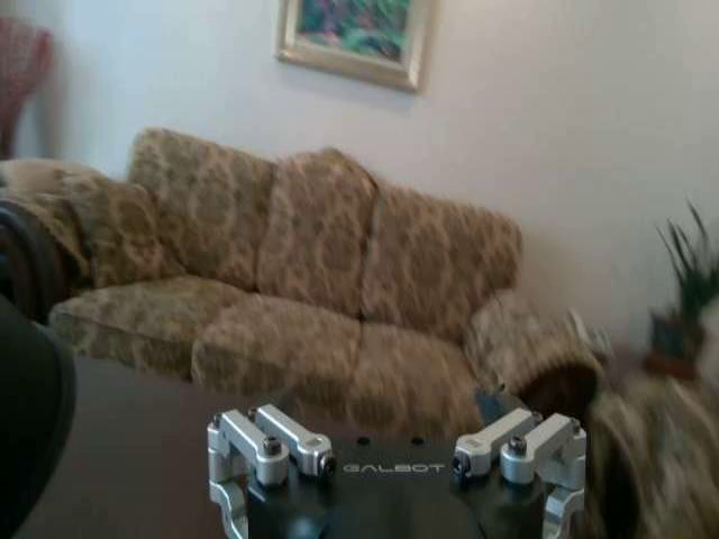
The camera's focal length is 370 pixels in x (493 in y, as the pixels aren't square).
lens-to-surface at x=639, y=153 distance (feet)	6.7
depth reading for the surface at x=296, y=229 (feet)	6.2
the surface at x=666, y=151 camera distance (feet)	6.7
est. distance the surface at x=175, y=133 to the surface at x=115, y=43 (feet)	2.3
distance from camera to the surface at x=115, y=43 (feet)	7.0
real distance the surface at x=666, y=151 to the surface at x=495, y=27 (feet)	3.6
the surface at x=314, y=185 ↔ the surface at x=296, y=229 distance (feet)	0.6
